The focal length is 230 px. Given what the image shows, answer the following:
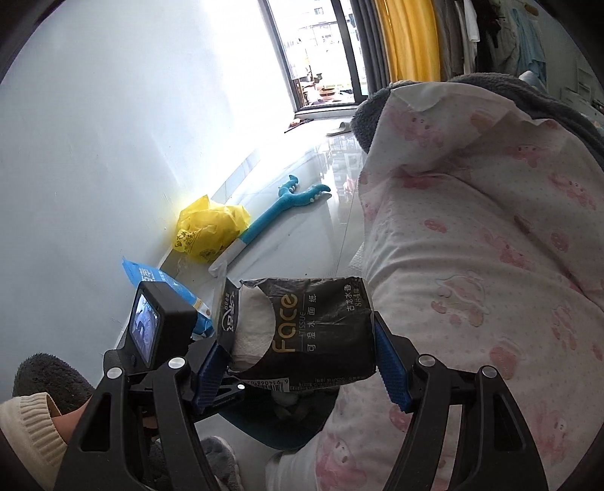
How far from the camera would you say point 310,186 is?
3.420ft

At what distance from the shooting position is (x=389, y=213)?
0.919ft

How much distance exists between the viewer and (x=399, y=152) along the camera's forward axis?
0.25 m

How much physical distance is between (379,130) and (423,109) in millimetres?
69

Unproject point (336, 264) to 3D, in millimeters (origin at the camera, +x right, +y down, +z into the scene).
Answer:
(119, 34, 774)

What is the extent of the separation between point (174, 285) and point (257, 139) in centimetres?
121.7

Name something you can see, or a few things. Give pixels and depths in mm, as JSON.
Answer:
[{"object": "black soft tissue pack", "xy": [310, 329], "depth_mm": 99}]

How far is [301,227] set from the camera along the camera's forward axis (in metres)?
0.94

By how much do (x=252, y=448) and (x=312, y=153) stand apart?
4.923ft

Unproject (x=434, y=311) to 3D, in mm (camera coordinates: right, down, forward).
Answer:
(110, 46, 165)

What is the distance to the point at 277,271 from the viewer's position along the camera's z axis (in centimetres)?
82.2

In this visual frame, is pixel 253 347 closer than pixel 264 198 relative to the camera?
Yes

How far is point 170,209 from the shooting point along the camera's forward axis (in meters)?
0.89

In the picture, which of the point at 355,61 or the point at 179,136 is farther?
the point at 355,61

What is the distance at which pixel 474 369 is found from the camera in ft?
0.38

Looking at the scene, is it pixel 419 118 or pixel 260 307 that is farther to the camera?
pixel 419 118

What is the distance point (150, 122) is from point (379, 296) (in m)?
1.04

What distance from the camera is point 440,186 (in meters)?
0.26
